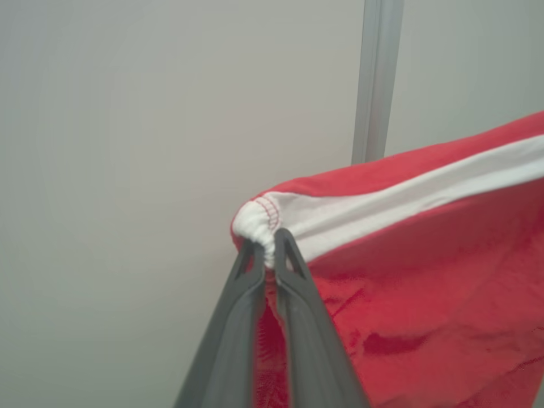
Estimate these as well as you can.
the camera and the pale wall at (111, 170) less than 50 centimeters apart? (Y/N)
Y
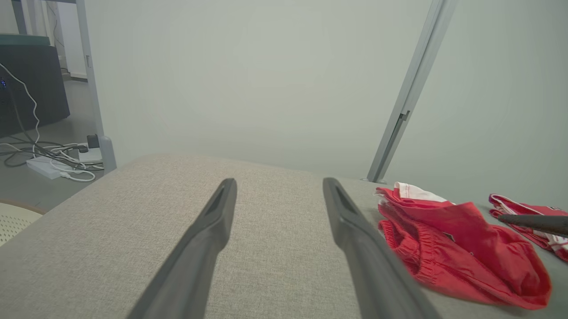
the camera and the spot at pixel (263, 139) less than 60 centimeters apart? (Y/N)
N
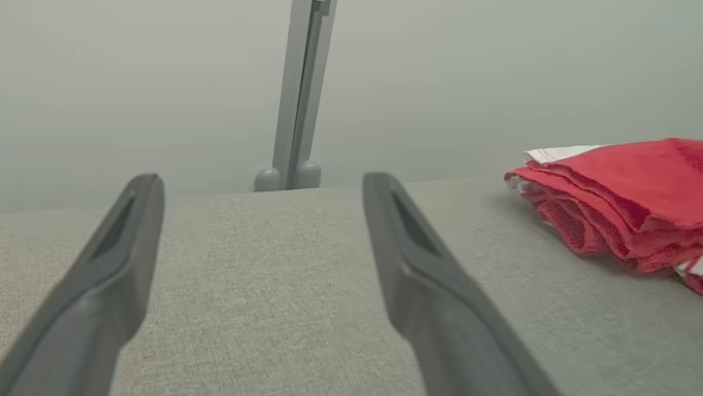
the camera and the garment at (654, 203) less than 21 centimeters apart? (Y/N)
N
